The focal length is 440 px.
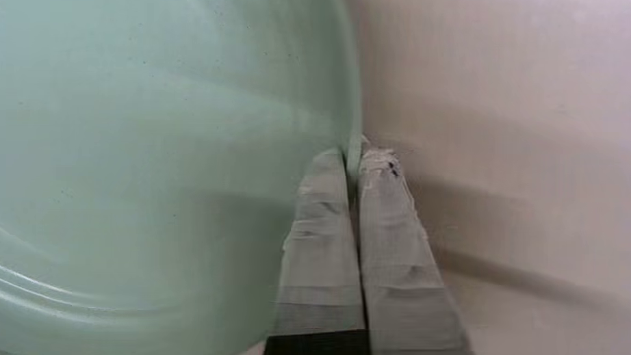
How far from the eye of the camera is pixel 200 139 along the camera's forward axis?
169mm

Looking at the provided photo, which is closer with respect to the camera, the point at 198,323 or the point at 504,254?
the point at 504,254

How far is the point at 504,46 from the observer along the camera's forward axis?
0.389 feet

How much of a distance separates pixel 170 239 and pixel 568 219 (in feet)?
0.482

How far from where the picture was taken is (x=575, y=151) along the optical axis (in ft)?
0.426

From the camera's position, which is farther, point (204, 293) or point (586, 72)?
point (204, 293)

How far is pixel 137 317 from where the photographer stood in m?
0.185

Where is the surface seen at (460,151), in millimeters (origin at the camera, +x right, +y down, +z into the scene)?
(43, -8, 133)

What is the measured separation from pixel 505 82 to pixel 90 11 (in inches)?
5.60

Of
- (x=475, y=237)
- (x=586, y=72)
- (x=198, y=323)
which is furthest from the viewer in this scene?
(x=198, y=323)

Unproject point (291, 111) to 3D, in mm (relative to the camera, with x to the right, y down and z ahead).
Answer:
(-8, -22, 151)

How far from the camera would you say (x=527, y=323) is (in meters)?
0.160

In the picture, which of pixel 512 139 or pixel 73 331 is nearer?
pixel 512 139

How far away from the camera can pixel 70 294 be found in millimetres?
187

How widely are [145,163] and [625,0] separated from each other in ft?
0.540

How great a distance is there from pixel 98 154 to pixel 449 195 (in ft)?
0.446

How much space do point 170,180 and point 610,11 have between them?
154 millimetres

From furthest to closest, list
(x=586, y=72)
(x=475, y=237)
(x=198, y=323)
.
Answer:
(x=198, y=323), (x=475, y=237), (x=586, y=72)

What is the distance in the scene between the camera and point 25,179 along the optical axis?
182 mm

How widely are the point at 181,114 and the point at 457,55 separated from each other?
0.333ft

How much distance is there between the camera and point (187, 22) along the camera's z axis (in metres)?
0.154

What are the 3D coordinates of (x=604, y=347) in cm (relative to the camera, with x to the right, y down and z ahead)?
(10.7, 6.3, 16.3)

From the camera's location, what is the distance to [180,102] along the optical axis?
0.166 m
